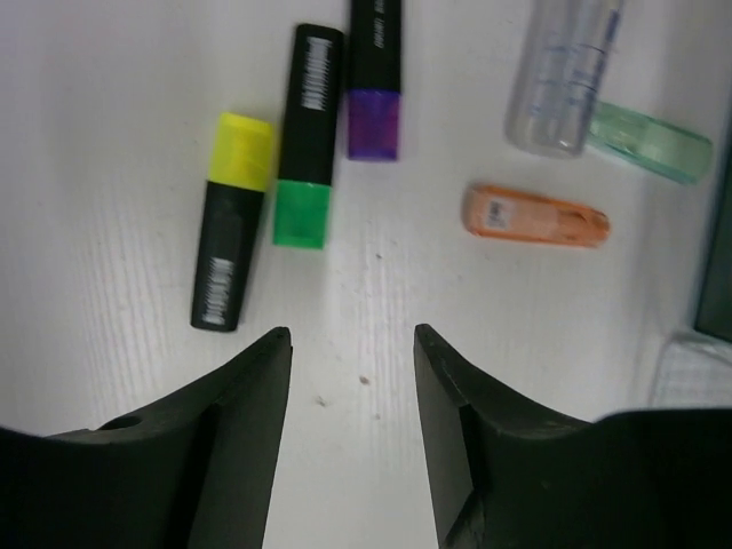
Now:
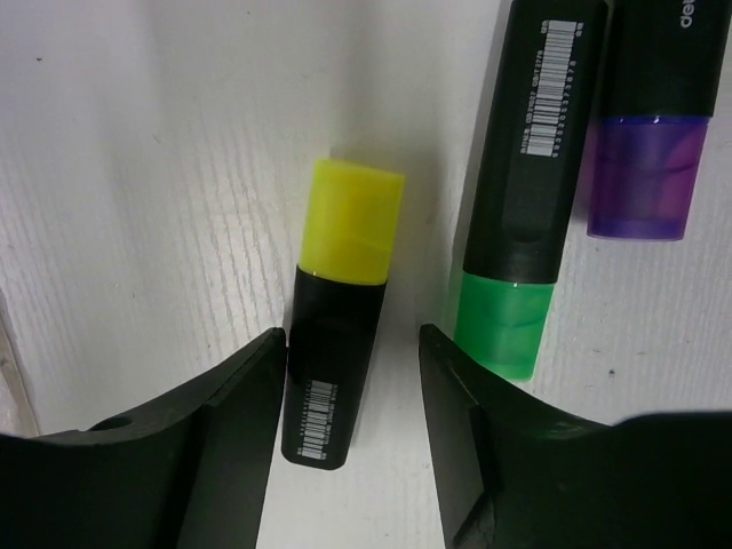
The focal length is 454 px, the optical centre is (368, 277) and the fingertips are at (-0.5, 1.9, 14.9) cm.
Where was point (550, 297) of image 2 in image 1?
[328, 197]
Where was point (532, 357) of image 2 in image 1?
[319, 233]
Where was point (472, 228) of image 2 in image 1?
[282, 151]
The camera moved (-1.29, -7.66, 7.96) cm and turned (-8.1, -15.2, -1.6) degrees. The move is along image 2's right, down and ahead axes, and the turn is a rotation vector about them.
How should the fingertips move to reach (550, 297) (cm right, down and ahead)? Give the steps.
Match in image 1: (328, 197)
Lens distortion: small
With the camera's turn undone = (328, 197) rotated by (8.1, 15.2, 1.6) degrees = (454, 127)
Shift in y = 127 − 297 = -170 px
Pixels from centre = 127 − 277 = -150 px
Depth = (focal length × move down − pixels from centre × move ahead) / shift = (454 × (-7.66) − (-150) × 7.96) / (-170) = (-3477.64 − (-1194)) / (-170) = -2283.64 / (-170) = 13.4 cm
Right of the camera = (x − centre x) × depth / focal length = (550 − 368) × 13.4 / 454 = 5.4 cm
Down from the camera = (y − centre y) × depth / focal length = (297 − 277) × 13.4 / 454 = 0.6 cm
Offset = (right, down, depth) − fingertips = (5.4, 0.6, 13.4) − (-0.5, 1.9, 14.9) = (5.9, -1.3, -1.5) cm
Is that point where the fingertips would close? no
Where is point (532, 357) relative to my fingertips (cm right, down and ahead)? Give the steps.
Match in image 1: (319, 233)
Lens distortion: small
With the camera's turn undone = (319, 233) rotated by (8.1, 15.2, 1.6) degrees = (443, 166)
Shift in y = 166 − 357 = -191 px
Pixels from centre = 166 − 277 = -111 px
Depth = (focal length × move down − pixels from centre × move ahead) / shift = (454 × (-7.66) − (-111) × 7.96) / (-191) = (-3477.64 − (-883.56)) / (-191) = -2594.08 / (-191) = 13.6 cm
Right of the camera = (x − centre x) × depth / focal length = (532 − 368) × 13.6 / 454 = 4.9 cm
Down from the camera = (y − centre y) × depth / focal length = (357 − 277) × 13.6 / 454 = 2.4 cm
Offset = (right, down, depth) − fingertips = (4.9, 2.4, 13.6) − (-0.5, 1.9, 14.9) = (5.4, 0.5, -1.3) cm
Is that point where the fingertips would close? no
